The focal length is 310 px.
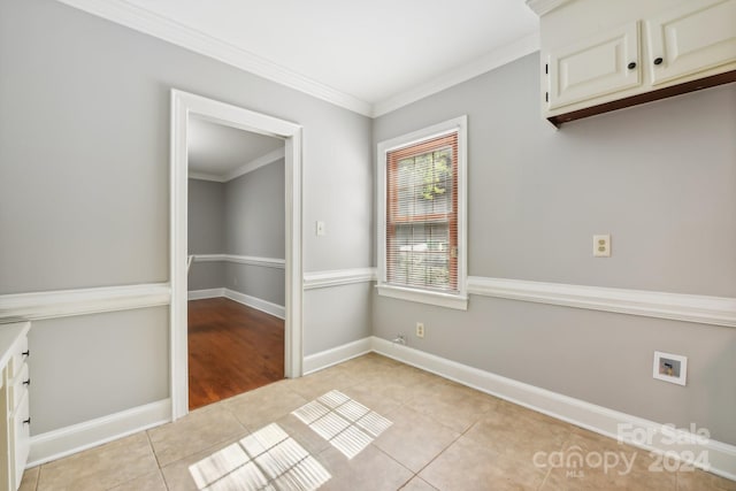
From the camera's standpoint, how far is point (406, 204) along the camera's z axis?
9.87 ft

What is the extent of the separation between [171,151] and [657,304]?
300 cm

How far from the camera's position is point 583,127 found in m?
1.93

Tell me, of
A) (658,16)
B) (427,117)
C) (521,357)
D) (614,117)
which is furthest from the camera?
(427,117)

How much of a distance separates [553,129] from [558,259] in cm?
84

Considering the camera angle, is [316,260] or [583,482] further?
[316,260]

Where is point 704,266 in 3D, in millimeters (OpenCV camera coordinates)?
(1700, 105, 1590)

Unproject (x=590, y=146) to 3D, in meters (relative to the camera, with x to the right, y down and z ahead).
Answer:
(1.35, -0.60, 1.91)

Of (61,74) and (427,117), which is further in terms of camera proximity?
(427,117)

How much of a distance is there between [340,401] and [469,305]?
1224 millimetres

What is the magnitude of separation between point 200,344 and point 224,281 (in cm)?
318

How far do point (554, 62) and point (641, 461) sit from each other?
7.24 feet

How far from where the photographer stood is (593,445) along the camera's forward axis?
177cm

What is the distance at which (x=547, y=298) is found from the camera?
2080 millimetres

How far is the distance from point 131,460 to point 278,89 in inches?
104

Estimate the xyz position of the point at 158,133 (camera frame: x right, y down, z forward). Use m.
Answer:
(-1.33, -0.71, 2.00)

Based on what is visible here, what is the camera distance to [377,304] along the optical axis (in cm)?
325

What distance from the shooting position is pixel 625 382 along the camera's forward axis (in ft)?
5.97

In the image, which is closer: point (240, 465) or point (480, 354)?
point (240, 465)

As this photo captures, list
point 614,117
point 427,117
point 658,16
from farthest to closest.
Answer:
point 427,117 > point 614,117 > point 658,16

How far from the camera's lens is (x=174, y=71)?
2.07 meters

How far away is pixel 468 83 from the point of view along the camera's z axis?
2.50 metres

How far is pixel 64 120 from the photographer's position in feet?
5.61
